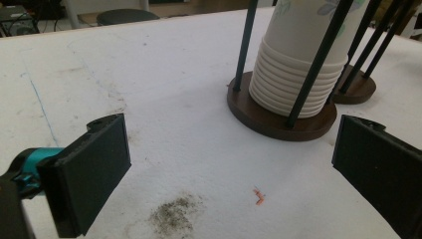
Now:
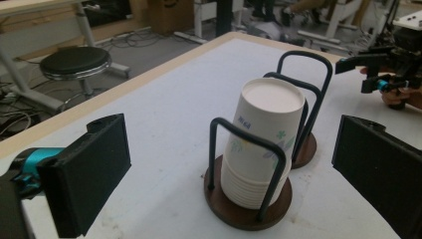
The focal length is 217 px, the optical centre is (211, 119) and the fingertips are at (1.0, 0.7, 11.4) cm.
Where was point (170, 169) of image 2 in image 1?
[194, 74]
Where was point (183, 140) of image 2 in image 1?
[214, 58]
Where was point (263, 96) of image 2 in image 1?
out of view
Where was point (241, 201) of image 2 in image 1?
[269, 99]
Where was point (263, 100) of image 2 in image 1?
out of view
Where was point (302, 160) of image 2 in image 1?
[353, 94]
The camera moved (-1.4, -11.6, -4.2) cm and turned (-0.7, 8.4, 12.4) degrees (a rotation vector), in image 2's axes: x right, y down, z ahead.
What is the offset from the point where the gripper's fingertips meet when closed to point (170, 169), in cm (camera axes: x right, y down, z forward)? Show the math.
Same point in image 1: (194, 74)
Lens distortion: small
Without the rotation = (194, 74) rotated by (0.7, -8.4, -12.4) degrees = (152, 78)
Parallax in y = 78 - 169 = -91 px
Pixels from centre = 78 - 119 = -41 px
Depth = (focal length × move down - pixels from centre × move ahead) / parallax = (217 × (-11.6) - (-41) × (-4.2)) / (-91) = (-2517.2 - 172.2) / (-91) = -2689.4 / (-91) = 29.6 cm
Right of the camera = (x - centre x) × depth / focal length = (170 - 211) × 29.6 / 217 = -5.6 cm
Down from the camera = (y - centre y) × depth / focal length = (169 - 119) × 29.6 / 217 = 6.8 cm
Offset = (right, down, depth) - fingertips = (-5.6, 6.8, 29.6) - (1.0, 0.7, 11.4) = (-6.6, 6.1, 18.2) cm
Between the fingers? no
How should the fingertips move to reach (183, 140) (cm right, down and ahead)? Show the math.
Same point in image 1: (214, 58)
Lens distortion: small
Without the rotation = (214, 58) rotated by (0.7, -8.4, -12.4) degrees = (168, 59)
Parallax in y = 59 - 140 = -81 px
Pixels from centre = 59 - 119 = -60 px
Depth = (focal length × move down - pixels from centre × move ahead) / parallax = (217 × (-11.6) - (-60) × (-4.2)) / (-81) = (-2517.2 - 252) / (-81) = -2769.2 / (-81) = 34.2 cm
Right of the camera = (x - centre x) × depth / focal length = (183 - 211) × 34.2 / 217 = -4.4 cm
Down from the camera = (y - centre y) × depth / focal length = (140 - 119) × 34.2 / 217 = 3.3 cm
Offset = (right, down, depth) - fingertips = (-4.4, 3.3, 34.2) - (1.0, 0.7, 11.4) = (-5.4, 2.6, 22.8) cm
Between the fingers? no
